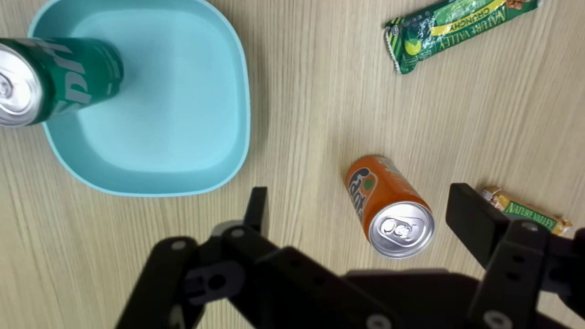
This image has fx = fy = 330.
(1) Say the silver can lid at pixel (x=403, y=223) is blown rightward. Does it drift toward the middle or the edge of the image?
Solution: The edge.
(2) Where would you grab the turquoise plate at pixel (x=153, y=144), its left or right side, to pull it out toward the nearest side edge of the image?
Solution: Left.
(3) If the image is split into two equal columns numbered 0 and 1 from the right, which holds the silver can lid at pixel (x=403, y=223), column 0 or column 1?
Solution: Column 0.
